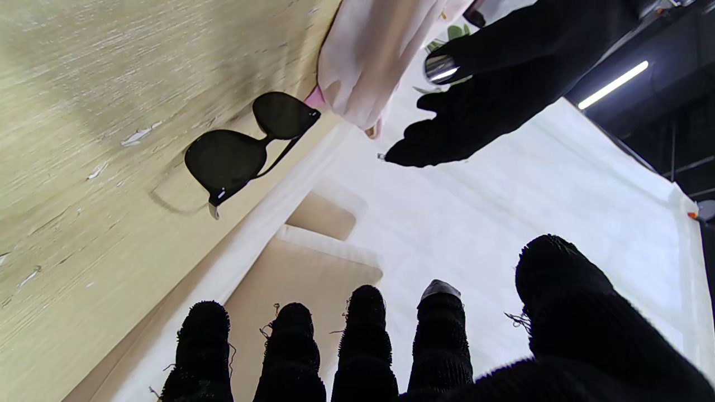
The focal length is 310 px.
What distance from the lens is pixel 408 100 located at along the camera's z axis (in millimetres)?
875

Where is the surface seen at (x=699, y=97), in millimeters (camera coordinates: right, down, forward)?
(3564, -1058, 3048)

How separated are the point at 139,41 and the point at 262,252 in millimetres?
452

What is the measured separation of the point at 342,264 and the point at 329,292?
2.17 inches

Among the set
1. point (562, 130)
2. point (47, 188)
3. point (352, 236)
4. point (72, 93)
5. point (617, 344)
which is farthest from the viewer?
point (562, 130)

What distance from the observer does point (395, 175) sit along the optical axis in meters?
0.71

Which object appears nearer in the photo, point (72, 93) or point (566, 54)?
point (72, 93)

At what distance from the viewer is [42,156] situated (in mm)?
144

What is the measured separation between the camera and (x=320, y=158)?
0.67 metres

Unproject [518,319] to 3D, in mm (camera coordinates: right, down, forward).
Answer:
(344, 246, 628)

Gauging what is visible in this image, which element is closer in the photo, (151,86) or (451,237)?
(151,86)

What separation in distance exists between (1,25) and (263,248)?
486mm

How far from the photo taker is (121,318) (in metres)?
0.37

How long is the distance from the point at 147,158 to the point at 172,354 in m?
0.37

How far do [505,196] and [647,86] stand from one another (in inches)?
149.70

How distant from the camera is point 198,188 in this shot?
0.32 metres

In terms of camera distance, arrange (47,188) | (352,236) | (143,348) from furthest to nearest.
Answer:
(352,236), (143,348), (47,188)

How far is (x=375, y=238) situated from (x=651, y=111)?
14.186 ft

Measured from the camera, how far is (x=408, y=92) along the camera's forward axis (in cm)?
89.8

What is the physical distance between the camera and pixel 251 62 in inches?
9.57

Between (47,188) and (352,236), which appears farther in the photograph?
(352,236)

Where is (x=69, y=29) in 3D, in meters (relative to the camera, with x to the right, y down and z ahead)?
(-0.111, -0.067, 0.118)

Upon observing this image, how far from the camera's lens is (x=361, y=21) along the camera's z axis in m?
0.32
